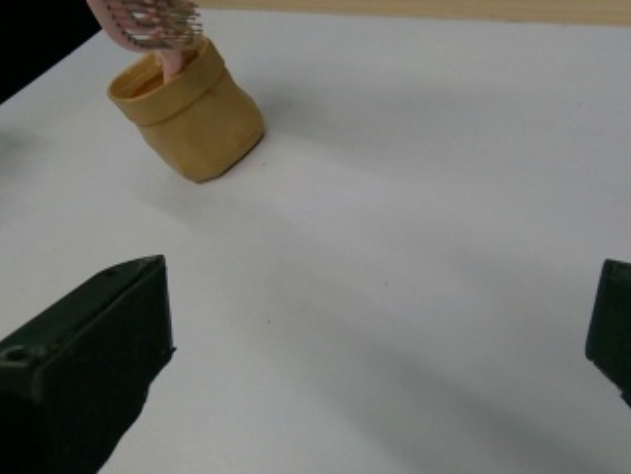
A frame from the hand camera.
(1) For my depth test, please say which of point <127, 93> and point <389, 417> is the farther object.
Solution: point <127, 93>
(2) Give the 3D distance separating the pouch at pixel <188, 109> and point <127, 93>.
Solution: about 5.5 cm
(3) How far does point <389, 417> sit from point <219, 174>?
Solution: about 21.3 cm
(4) What is the Euclidean distance between point <555, 257> and point <308, 111>?
Solution: about 21.3 cm
(5) What is the distance between the camera and the pouch at pixel <188, 109>?
Solution: about 28.1 cm
(6) Depth comparison between point <62, 372> and point <219, 174>: which is farther?
Solution: point <219, 174>
(7) what is distance of point <555, 257> to the camera
Solution: about 19.6 cm
(8) i need the depth for point <308, 111>
Solution: about 33.7 cm
